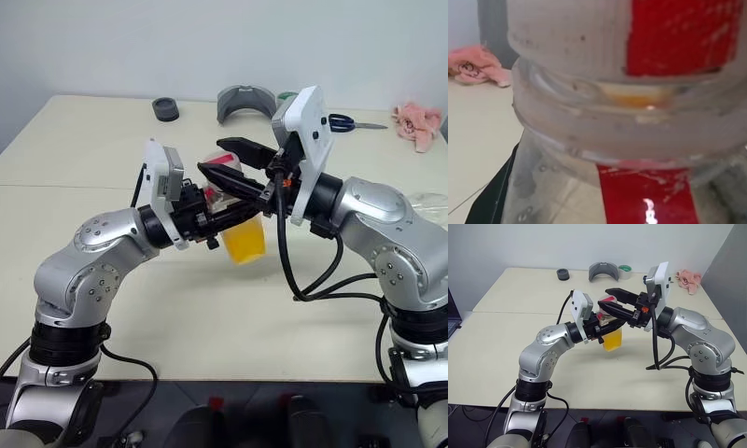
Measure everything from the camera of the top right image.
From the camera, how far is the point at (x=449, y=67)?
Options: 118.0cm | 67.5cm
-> 67.5cm
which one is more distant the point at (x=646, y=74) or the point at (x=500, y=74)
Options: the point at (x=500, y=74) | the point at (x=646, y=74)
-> the point at (x=500, y=74)
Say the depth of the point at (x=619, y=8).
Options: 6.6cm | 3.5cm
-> 6.6cm
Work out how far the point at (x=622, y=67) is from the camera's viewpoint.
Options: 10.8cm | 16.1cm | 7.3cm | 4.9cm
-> 7.3cm
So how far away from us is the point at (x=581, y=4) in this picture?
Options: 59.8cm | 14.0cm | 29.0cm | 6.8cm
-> 6.8cm
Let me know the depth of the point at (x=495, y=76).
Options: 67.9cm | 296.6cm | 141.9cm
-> 67.9cm
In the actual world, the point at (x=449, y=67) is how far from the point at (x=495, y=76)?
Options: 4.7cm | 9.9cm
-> 9.9cm
